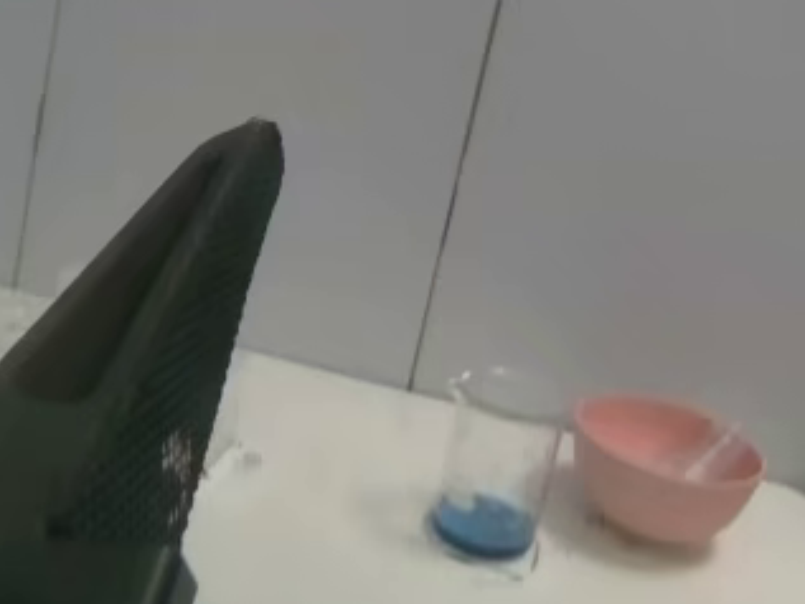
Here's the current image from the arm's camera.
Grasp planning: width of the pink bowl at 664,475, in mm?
124 mm
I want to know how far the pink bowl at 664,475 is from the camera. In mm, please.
561 mm
